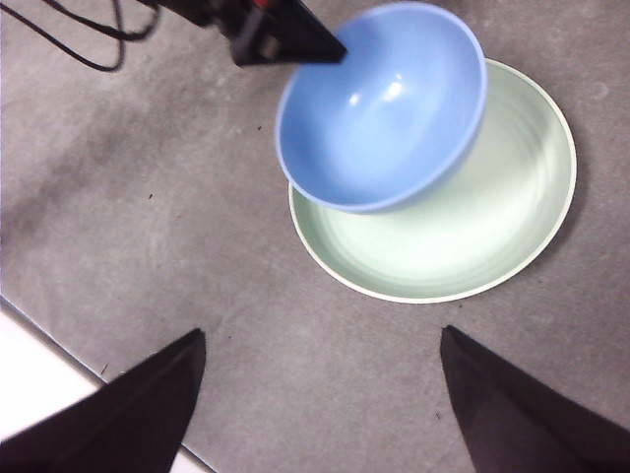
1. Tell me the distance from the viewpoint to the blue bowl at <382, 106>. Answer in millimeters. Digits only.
328
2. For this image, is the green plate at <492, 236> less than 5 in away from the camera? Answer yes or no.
No.
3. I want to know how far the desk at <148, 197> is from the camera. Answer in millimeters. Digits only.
418
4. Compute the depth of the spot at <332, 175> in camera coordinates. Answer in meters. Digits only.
0.320
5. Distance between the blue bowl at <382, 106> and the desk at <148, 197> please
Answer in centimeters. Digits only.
23.5
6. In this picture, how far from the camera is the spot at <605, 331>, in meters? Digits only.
0.269
